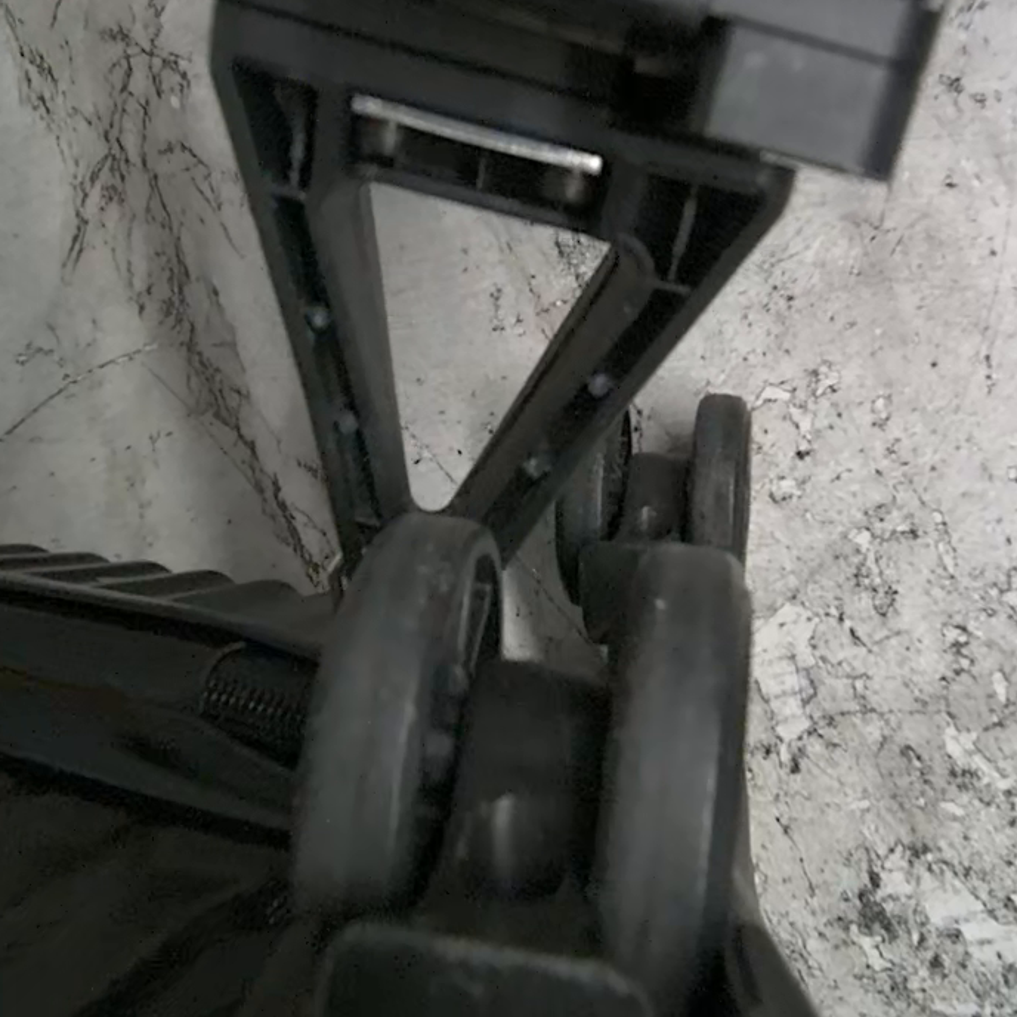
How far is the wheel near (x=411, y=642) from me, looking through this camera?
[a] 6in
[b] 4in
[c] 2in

b

